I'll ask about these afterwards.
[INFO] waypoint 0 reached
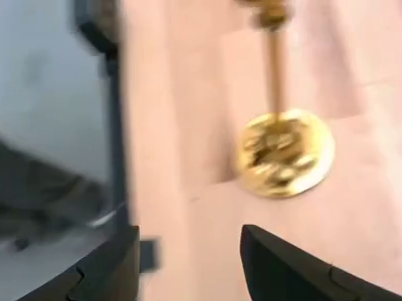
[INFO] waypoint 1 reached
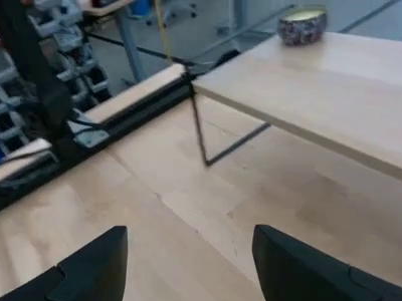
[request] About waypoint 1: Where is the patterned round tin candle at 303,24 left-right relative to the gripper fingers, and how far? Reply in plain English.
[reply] The lateral offset of the patterned round tin candle at 303,24 from the gripper fingertips is 6.9 in to the right.
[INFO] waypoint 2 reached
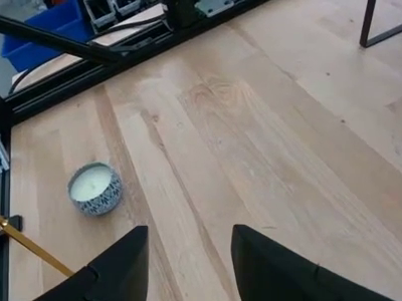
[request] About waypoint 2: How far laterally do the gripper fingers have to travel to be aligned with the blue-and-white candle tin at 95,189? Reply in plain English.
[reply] The side-to-side move that centers the gripper on the blue-and-white candle tin at 95,189 is 3.2 in to the left.
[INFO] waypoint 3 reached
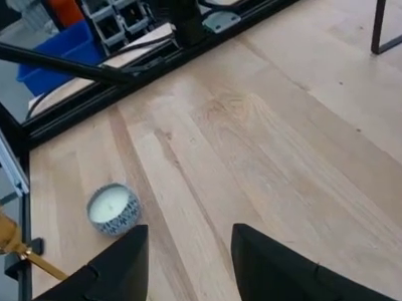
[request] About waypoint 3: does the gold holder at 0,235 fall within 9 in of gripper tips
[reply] yes
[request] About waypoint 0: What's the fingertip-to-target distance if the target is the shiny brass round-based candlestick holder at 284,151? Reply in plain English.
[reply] The distance from the fingertips to the shiny brass round-based candlestick holder at 284,151 is 6.2 in.
